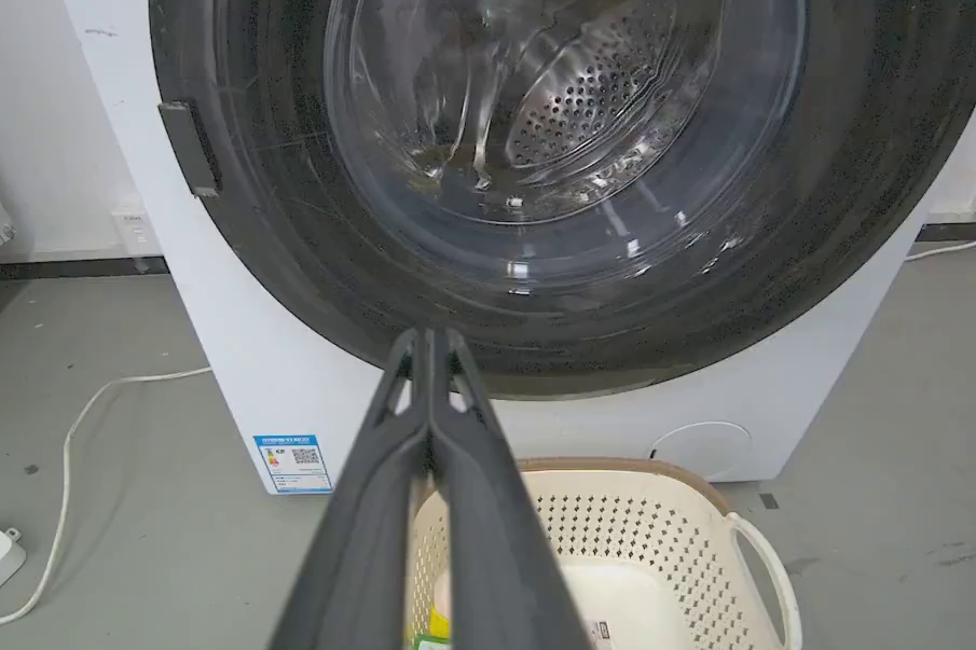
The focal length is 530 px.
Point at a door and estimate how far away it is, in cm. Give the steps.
Pixel: (880, 153)
Edges: (209, 169), (939, 169)
Apparent size = 939 − 209 = 730 px
Physical size ≈ 46.7 cm
Distance from the camera = focal length × physical size ÷ apparent size = 530 × 46.7 ÷ 730 = 33.9 cm
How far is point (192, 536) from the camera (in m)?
0.639
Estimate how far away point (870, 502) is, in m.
0.615
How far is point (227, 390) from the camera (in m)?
0.521
